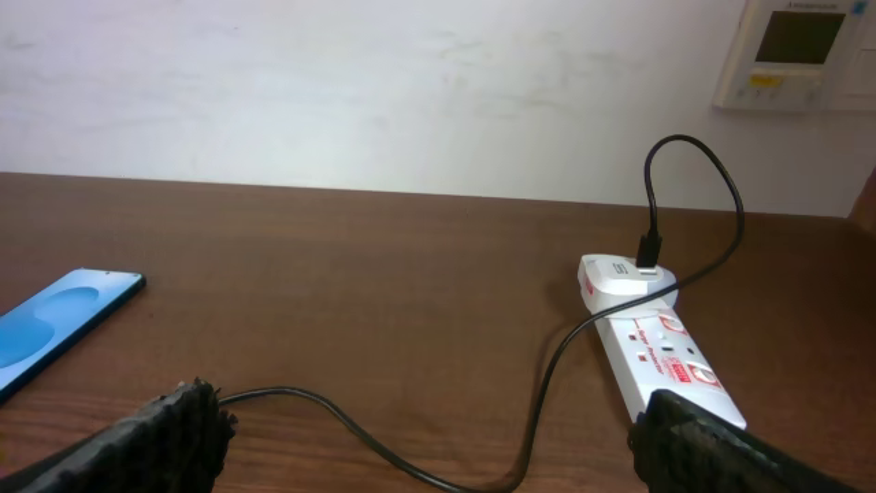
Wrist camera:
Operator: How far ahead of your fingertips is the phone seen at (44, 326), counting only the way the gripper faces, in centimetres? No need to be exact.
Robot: 22 centimetres
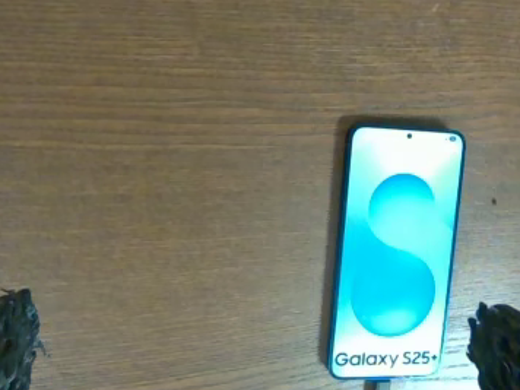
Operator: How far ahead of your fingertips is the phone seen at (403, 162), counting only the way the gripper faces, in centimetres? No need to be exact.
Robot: 19 centimetres
